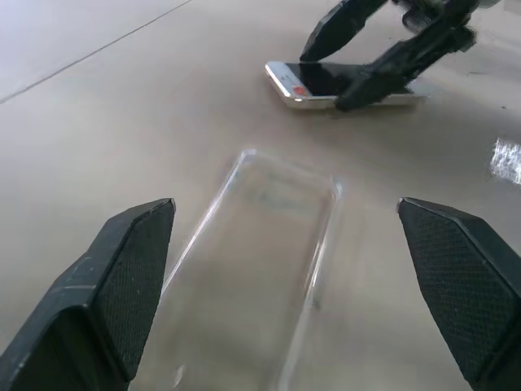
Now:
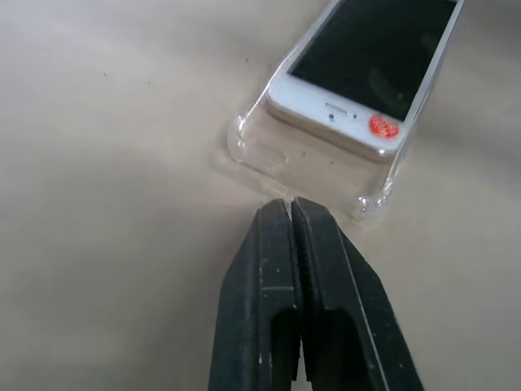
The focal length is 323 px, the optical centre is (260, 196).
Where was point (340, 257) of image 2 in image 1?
on the gripper
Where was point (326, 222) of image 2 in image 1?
on the gripper
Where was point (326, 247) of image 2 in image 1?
on the gripper
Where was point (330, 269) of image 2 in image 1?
on the gripper
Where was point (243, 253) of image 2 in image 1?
on the gripper
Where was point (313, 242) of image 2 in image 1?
on the gripper
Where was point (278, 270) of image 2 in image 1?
on the gripper
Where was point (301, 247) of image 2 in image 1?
on the gripper
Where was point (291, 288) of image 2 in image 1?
on the gripper
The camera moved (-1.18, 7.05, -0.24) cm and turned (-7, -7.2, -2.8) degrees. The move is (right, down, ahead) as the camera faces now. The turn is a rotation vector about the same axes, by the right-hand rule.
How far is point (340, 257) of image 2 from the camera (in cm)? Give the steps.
Match in image 1: it moves with the camera, so can't triangulate
Depth ≈ 6.6 cm
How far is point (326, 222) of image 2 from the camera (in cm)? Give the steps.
Match in image 1: it moves with the camera, so can't triangulate
Depth ≈ 7.4 cm
